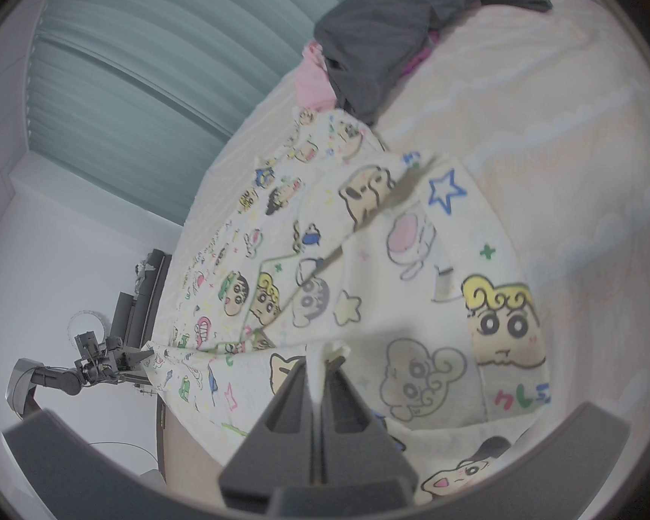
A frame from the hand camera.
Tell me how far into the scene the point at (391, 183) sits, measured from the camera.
Around 11 centimeters.
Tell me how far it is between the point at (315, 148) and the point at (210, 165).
Close to 175 centimeters.
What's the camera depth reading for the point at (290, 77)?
The camera is 65 centimeters from the point at (290, 77).
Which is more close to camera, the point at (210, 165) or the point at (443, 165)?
The point at (443, 165) is closest.
